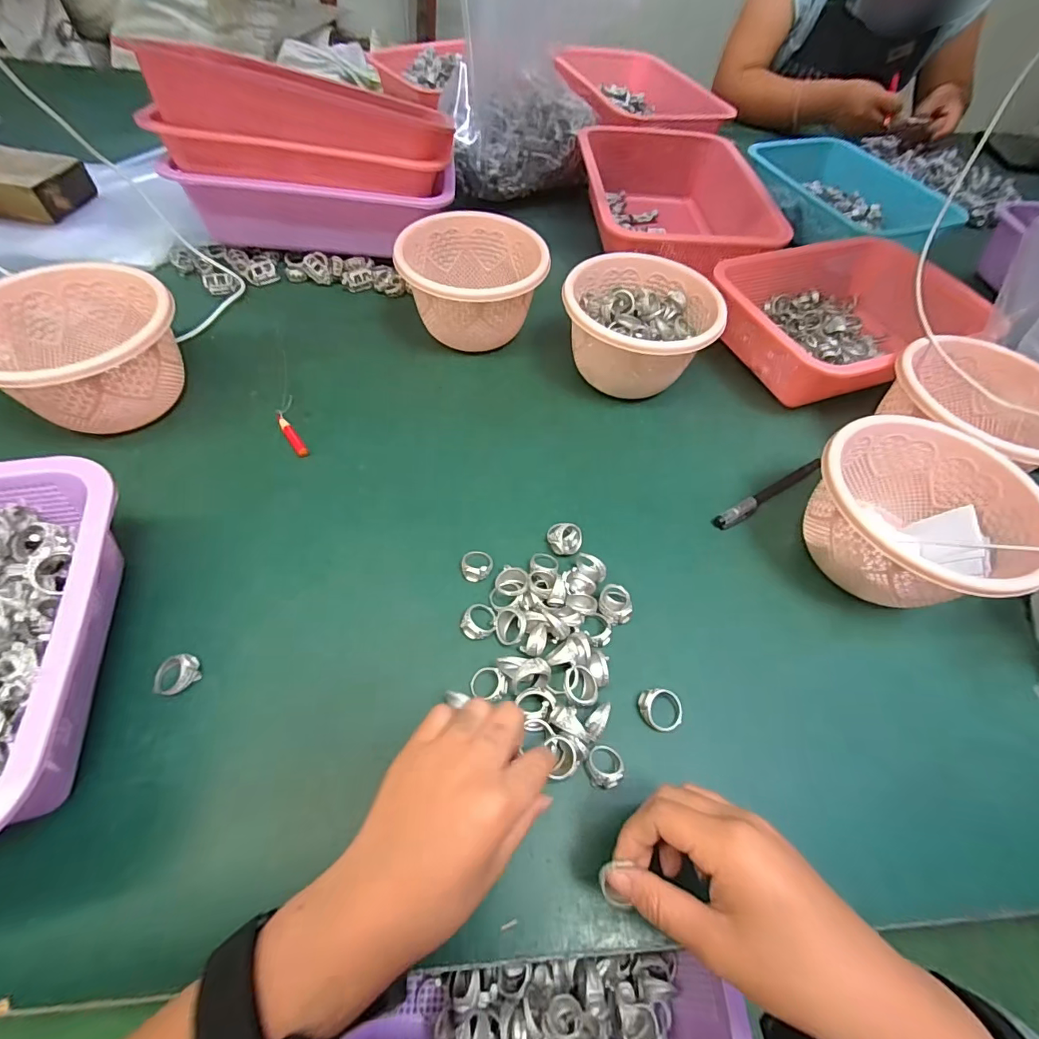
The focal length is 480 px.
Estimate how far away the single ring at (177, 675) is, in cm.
30.4
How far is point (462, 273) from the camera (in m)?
0.45
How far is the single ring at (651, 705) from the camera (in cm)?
31.2
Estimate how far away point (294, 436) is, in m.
0.42
